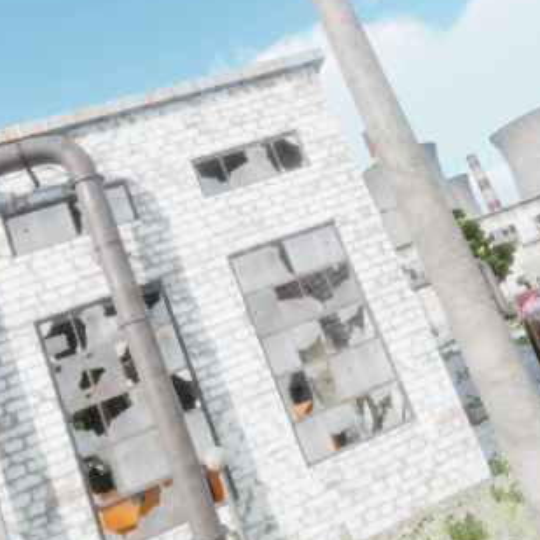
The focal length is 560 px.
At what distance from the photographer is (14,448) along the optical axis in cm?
1146

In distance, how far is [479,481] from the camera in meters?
13.1

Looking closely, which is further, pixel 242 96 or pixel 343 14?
pixel 242 96

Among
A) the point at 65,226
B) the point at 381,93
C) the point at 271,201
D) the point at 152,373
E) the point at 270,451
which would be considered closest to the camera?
the point at 381,93

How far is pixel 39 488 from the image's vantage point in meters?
11.4

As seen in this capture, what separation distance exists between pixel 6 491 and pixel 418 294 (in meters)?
51.4

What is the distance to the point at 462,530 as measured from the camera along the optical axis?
1020cm

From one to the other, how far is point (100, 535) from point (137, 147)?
8585mm

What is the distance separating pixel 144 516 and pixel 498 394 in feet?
39.8

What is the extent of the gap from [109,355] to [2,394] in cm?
1751

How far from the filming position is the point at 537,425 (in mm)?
4224

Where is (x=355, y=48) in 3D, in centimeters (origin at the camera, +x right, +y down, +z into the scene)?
(73, -190, 473)

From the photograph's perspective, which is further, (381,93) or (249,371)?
(249,371)

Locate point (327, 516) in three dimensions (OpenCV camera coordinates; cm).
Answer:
(124, 532, 1232)

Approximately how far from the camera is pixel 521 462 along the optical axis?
4.28m

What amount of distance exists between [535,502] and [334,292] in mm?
13837

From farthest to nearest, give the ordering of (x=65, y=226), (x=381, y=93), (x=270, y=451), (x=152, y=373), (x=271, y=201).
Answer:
(x=65, y=226) → (x=271, y=201) → (x=270, y=451) → (x=152, y=373) → (x=381, y=93)

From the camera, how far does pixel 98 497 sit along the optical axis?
48.1ft

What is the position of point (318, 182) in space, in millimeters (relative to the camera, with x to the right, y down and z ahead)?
(1213, -2216, 13992)

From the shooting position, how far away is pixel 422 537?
1058 centimetres

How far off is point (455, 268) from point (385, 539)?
9447 millimetres

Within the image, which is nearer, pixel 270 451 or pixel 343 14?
pixel 343 14

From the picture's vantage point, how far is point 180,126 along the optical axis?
1364cm
